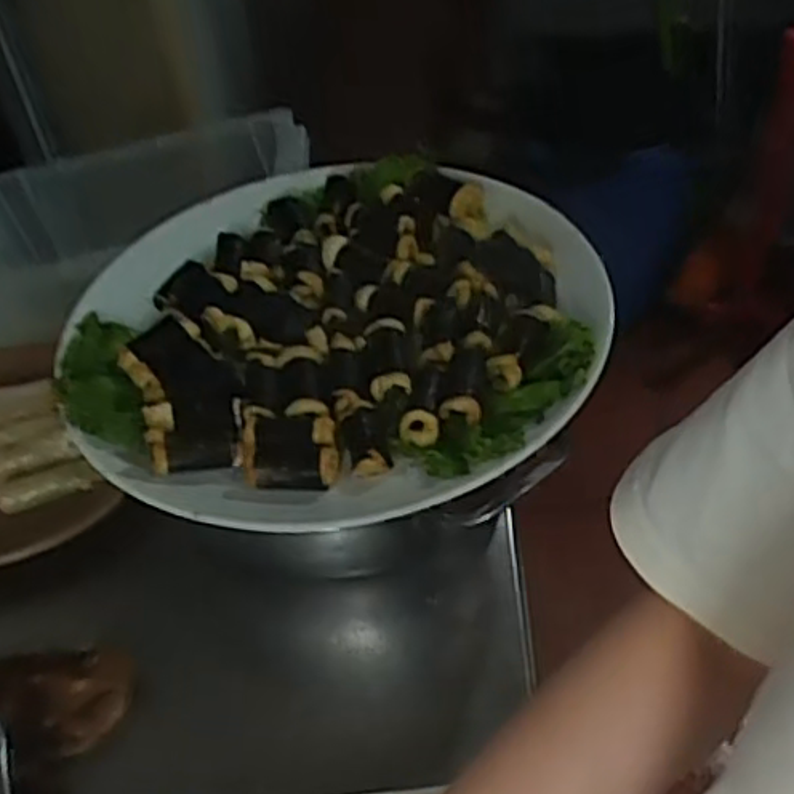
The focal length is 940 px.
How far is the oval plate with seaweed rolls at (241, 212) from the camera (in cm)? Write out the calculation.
Endpoints: (71, 433), (613, 317)
Real span ≈ 35.3 cm
Apparent span = √((613 - 71)² + (433 - 317)²) = 554 px
Depth = focal length · real span / apparent span = 940 · 35.3 / 554 = 59.9 cm
